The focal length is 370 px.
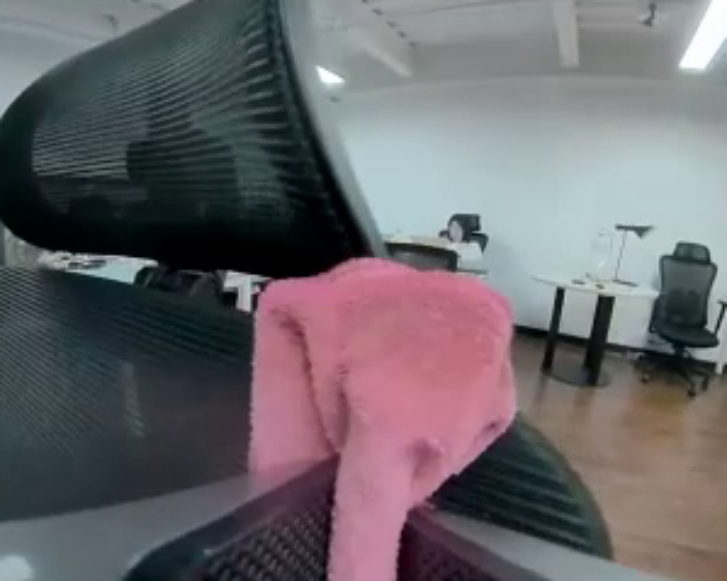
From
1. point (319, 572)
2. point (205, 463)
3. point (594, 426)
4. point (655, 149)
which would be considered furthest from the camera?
point (655, 149)

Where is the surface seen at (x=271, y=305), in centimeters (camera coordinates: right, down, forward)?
(-2.9, 0.5, 11.2)

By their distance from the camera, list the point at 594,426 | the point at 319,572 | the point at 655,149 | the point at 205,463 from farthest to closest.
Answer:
the point at 655,149
the point at 594,426
the point at 205,463
the point at 319,572

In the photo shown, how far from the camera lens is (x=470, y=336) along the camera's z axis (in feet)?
0.316

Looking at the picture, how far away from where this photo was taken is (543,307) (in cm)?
322.5

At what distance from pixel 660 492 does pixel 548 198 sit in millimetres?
2576

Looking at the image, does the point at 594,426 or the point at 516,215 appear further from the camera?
the point at 516,215

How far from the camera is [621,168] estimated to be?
2.784 metres

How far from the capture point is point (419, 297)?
101mm

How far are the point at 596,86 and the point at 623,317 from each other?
7.033 ft

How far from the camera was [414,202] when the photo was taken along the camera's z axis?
3819 millimetres

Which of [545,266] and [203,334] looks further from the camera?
[545,266]

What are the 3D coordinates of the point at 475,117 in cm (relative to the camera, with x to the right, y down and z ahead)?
(113.1, -174.8, 341.8)

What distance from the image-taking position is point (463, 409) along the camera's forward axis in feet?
0.298

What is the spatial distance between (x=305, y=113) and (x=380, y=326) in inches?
2.47

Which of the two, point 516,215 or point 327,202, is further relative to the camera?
point 516,215

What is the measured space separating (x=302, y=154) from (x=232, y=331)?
0.279 ft

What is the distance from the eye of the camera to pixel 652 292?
7.474 feet

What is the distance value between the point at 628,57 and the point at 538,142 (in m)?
1.186

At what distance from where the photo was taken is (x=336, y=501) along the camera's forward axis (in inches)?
3.56

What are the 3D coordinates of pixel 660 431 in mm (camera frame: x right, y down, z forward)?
(1831, 878, 1824)

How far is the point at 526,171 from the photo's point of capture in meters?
3.216

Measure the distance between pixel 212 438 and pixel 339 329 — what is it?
0.242 feet
